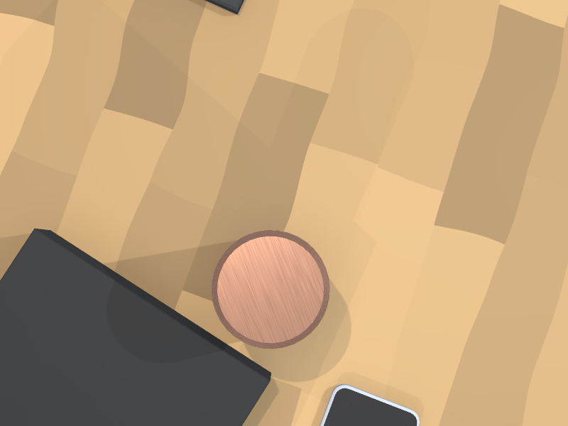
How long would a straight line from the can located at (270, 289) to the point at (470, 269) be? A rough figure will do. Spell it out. Nineteen centimetres.
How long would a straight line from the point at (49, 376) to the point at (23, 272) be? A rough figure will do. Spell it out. Eight centimetres.
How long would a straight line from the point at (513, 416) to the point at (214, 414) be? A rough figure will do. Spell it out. Twenty-three centimetres.
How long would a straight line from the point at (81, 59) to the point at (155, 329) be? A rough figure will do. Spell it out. Twenty-two centimetres.
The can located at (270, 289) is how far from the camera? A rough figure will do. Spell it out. Forty-eight centimetres.
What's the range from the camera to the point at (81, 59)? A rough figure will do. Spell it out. Sixty centimetres.
